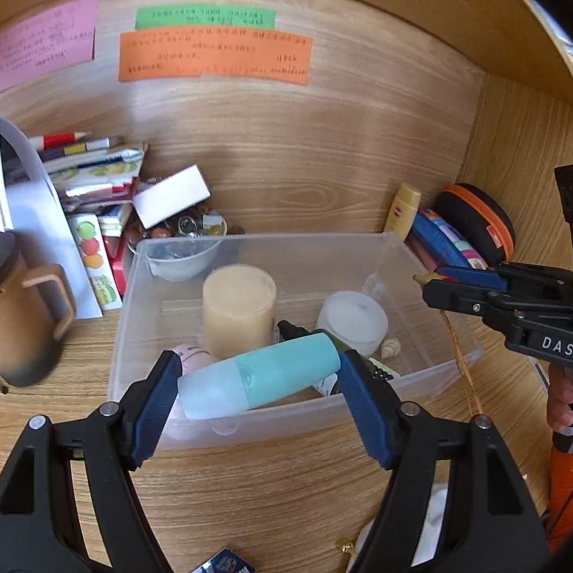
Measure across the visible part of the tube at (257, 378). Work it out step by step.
Physical size ≈ 2.3 cm
Opposite edges: (249, 351), (266, 404)
Size in the image = √((266 − 249)² + (404 − 351)²) = 56 px
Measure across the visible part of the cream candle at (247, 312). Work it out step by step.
Physical size ≈ 5.1 cm
Opposite edges: (202, 312), (275, 312)
Size in the image = 275 − 202 = 73 px
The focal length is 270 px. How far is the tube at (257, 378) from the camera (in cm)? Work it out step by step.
Distance = focal length × physical size ÷ size in the image = 270 × 2.3 ÷ 56 = 11.1 cm
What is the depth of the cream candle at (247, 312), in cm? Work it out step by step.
Distance = focal length × physical size ÷ size in the image = 270 × 5.1 ÷ 73 = 18.9 cm
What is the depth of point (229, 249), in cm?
24.0
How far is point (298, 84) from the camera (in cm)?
24.4
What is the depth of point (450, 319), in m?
0.19
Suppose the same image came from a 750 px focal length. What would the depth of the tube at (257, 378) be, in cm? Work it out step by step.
Distance = focal length × physical size ÷ size in the image = 750 × 2.3 ÷ 56 = 30.8 cm
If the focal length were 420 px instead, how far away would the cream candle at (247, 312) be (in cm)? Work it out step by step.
Distance = focal length × physical size ÷ size in the image = 420 × 5.1 ÷ 73 = 29.3 cm
